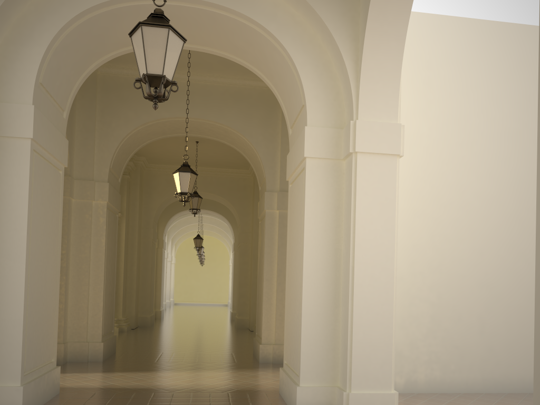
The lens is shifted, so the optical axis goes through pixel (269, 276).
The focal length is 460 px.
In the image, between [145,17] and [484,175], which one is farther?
[484,175]

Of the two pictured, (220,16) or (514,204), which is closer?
(220,16)

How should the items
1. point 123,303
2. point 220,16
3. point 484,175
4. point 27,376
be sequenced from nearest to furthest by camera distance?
point 27,376 < point 220,16 < point 484,175 < point 123,303

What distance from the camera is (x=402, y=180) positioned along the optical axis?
8052 millimetres

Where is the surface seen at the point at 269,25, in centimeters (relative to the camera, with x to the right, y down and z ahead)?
(0, -346, 636)

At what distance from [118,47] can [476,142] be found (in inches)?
246

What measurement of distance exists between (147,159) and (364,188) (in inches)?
542

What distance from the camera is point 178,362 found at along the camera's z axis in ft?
34.5

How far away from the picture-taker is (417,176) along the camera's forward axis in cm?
809

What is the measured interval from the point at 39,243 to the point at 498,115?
793 cm

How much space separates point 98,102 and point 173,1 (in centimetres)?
476

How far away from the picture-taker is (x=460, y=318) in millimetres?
8142

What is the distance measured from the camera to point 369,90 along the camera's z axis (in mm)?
6091

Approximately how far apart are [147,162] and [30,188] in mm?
12993

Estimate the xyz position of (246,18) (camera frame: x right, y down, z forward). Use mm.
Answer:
(-324, -3564, 6381)

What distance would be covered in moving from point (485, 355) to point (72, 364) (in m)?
8.17

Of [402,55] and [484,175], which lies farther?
[484,175]

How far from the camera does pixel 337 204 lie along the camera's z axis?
6443 millimetres

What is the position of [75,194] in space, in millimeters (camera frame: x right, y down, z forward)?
(-4274, -1789, 10157)

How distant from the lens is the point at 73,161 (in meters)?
10.1

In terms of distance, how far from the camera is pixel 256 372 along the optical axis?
31.3 feet

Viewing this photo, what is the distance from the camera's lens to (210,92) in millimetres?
10732

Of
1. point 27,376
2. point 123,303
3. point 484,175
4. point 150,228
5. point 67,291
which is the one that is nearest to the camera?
point 27,376
